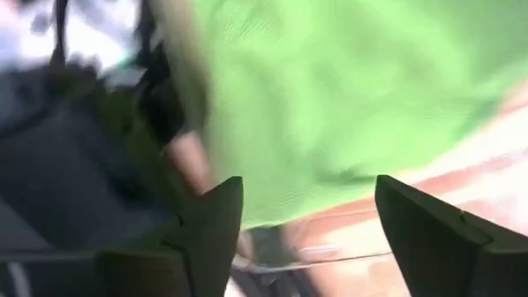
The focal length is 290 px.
Input: Where does the green towel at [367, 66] sit laterally compared with the fingertips (m)?
Output: right by 0.054 m
Input: if the hand moves 0.08 m straight ahead, does it still fall short of the green towel
Output: yes
Input: How should the TCP move vertically in its camera image, up or down, to point straight at the green towel?
Output: up
